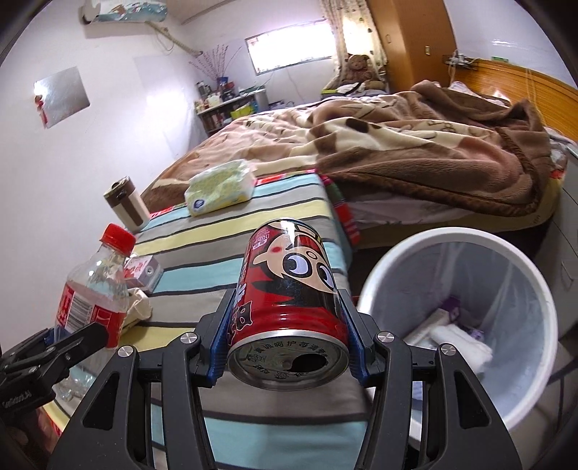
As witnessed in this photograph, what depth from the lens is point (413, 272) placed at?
237 mm

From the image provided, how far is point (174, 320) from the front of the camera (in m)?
0.241

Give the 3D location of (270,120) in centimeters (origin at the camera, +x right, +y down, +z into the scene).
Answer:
(-7.9, -69.7, 117.1)

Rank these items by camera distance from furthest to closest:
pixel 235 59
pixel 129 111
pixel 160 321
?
pixel 235 59, pixel 129 111, pixel 160 321

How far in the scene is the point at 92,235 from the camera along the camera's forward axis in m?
0.979

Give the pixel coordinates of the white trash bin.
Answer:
[524,275]

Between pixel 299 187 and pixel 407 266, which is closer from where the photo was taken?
pixel 407 266

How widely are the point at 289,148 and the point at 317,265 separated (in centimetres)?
68.4

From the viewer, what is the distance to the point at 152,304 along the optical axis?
10.77 inches

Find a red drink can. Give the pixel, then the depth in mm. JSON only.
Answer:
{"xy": [289, 289], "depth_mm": 81}

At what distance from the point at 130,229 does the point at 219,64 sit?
100.98 inches

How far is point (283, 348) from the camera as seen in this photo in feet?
0.231

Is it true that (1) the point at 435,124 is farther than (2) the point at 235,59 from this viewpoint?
No

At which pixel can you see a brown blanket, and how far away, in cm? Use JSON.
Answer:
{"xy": [415, 152], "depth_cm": 50.2}

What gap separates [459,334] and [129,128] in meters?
1.982

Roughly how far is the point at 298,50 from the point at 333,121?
6.928 ft

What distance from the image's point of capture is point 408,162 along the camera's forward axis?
0.420 metres

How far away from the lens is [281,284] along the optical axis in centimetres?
8.3

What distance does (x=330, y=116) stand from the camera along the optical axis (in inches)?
29.20

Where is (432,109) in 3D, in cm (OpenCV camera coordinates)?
(65.9, -58.0, 69.6)
